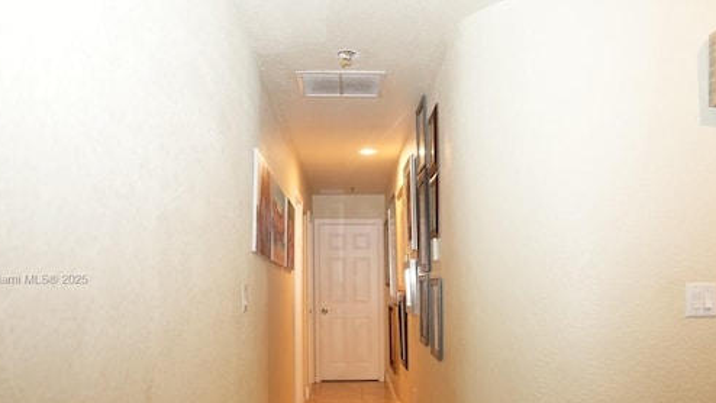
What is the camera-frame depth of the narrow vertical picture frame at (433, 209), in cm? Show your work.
Edge pixels: (434, 173), (434, 238)
Physical size across the line of sight ~ 35.3 cm
Size in the image = 238 - 173 = 65 px
Focal length ~ 520 px
Depth = focal length * physical size / size in the image = 520 * 35.3 / 65 = 282.4 cm
